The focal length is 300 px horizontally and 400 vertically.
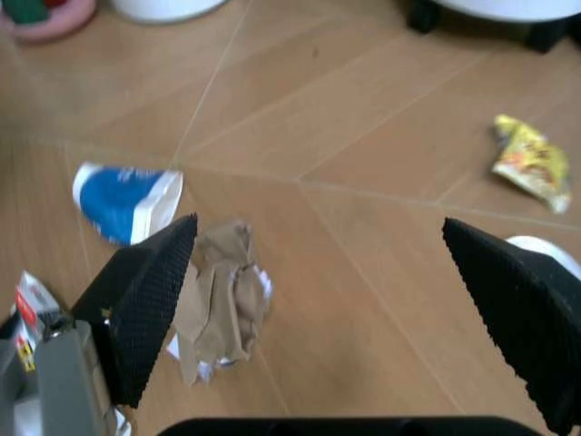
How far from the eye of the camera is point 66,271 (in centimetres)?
37.7

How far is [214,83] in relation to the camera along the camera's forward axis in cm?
56.5

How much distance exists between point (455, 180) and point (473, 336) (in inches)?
7.14

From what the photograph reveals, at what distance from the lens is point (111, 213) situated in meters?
0.355

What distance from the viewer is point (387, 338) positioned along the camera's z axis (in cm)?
32.4

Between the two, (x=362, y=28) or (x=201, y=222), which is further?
(x=362, y=28)

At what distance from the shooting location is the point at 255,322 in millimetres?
297

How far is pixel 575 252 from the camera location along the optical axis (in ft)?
1.199

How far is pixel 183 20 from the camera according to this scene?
68.9 centimetres

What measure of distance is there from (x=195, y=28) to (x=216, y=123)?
0.902 feet

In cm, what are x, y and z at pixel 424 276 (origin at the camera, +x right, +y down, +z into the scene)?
(16.9, 5.3, 35.8)

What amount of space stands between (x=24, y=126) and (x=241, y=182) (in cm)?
42.1

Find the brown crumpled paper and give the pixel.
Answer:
[222, 304]

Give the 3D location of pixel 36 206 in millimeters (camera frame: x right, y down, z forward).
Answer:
(-373, -14, 430)

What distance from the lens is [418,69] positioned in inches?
22.17

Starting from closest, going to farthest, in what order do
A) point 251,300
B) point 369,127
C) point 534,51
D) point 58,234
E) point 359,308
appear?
1. point 251,300
2. point 359,308
3. point 58,234
4. point 369,127
5. point 534,51

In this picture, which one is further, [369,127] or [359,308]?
[369,127]

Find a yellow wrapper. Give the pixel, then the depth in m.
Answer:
(531,163), 0.419 m

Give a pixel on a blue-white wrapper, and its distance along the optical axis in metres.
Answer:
(127, 201), 0.361 metres

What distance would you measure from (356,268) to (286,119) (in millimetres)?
242
